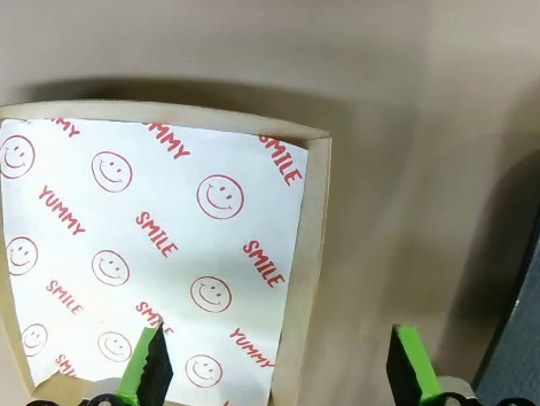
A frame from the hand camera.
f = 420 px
<question>Which one is more distant from the lens: point x=409, y=73 or point x=384, y=231?
(1) point x=384, y=231
(2) point x=409, y=73</question>
<answer>(1)</answer>
<question>Say which is more distant from the camera: point x=330, y=395 or point x=508, y=220.
(1) point x=508, y=220
(2) point x=330, y=395</question>
<answer>(2)</answer>
<question>How far is point x=334, y=231 from point x=508, y=220?
(1) 0.039 metres
(2) 0.069 metres</question>
<answer>(2)</answer>
<question>Give me the range from the camera to point x=399, y=307.
(1) 0.161 metres
(2) 0.306 metres</question>
<answer>(1)</answer>
<question>Tell me how far it is between point x=409, y=73 and point x=399, y=307.
(1) 0.092 metres
(2) 0.063 metres
(3) 0.043 metres</question>
<answer>(1)</answer>
<question>Q: distance between point x=329, y=380 and point x=384, y=231?
(1) 0.152 metres
(2) 0.077 metres</question>
<answer>(2)</answer>
<question>How do point x=329, y=380 and point x=334, y=231 compare, which is closer to the camera?
(1) point x=329, y=380
(2) point x=334, y=231</question>
<answer>(2)</answer>
